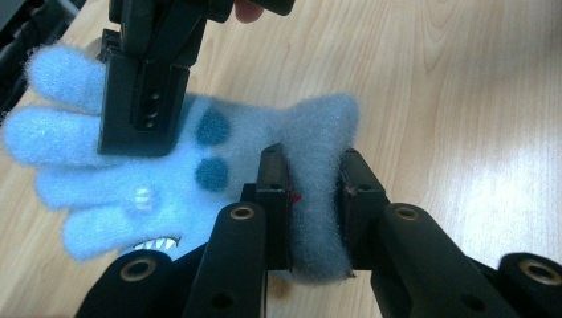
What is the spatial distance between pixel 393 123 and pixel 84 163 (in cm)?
20.1

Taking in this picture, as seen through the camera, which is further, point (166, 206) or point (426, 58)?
point (426, 58)

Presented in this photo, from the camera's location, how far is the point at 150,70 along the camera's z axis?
104 mm

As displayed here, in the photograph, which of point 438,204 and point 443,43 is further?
point 443,43

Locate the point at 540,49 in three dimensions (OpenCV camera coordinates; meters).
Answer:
(0.196, -0.082, 0.215)

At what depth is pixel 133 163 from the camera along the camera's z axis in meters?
0.117

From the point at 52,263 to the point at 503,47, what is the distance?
427 millimetres

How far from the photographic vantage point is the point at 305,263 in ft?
0.260

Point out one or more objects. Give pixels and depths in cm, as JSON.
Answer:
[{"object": "fuzzy light-blue glove", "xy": [134, 179], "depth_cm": 11.7}]

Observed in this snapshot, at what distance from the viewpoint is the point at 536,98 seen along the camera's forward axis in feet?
0.661

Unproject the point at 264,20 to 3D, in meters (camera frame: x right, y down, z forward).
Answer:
(-0.016, -0.147, 0.303)

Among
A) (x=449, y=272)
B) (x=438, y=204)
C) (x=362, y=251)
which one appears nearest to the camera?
(x=449, y=272)

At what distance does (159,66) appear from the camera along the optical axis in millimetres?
105

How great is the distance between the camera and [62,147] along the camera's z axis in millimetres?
101

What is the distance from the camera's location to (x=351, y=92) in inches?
9.55

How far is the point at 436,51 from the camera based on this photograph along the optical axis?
23.6 cm

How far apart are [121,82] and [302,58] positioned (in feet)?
0.649

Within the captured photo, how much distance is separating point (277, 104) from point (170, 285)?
21.5cm
